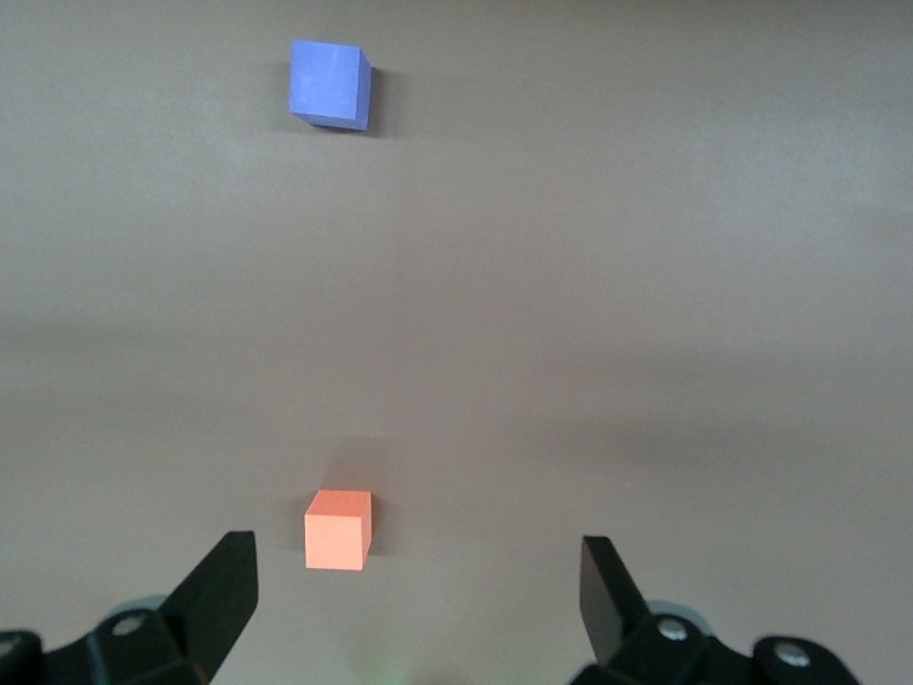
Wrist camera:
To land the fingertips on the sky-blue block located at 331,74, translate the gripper 99 mm left, 258 mm up and 351 mm forward.
